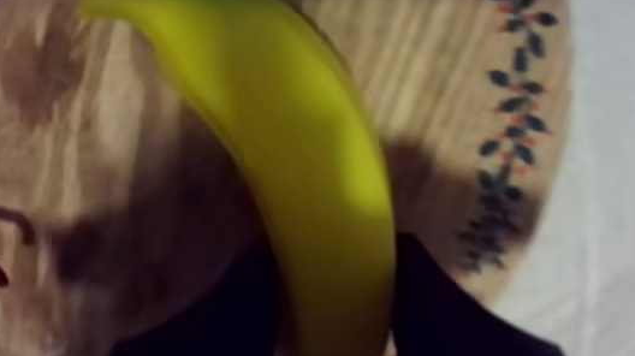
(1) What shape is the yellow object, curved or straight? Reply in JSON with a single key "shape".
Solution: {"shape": "curved"}
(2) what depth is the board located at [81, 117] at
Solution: 12.2 cm.
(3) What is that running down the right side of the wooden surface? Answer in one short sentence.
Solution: It's a decorative pattern of dark leaves with small red accents.
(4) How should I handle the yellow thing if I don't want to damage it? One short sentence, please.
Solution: Hold it gently around its middle without squeezing hard.
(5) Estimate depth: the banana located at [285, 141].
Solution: 10.4 cm.
